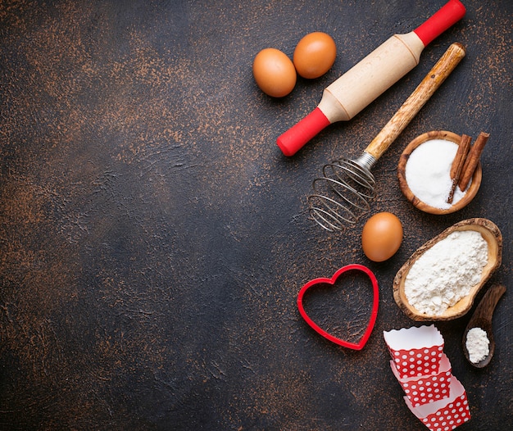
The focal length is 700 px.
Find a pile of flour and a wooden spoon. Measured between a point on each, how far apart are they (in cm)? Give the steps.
Pile of flour: pixel (447, 272), depth ≈ 76.8 cm
Wooden spoon: pixel (484, 322), depth ≈ 80.6 cm
Gap in the image plane ≈ 8.1 cm
Depth gap = 80.6 − 76.8 = 3.8 cm
Distance = √(gap in the image plane² + depth gap²) = √(8.1² + 3.8²) = 8.9 cm
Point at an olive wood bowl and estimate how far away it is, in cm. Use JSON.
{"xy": [485, 275], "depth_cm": 77.8}
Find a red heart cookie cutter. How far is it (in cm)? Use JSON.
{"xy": [332, 283], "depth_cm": 80.9}
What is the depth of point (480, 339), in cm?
80.5
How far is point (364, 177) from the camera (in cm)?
81.7
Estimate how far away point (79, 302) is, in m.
0.826
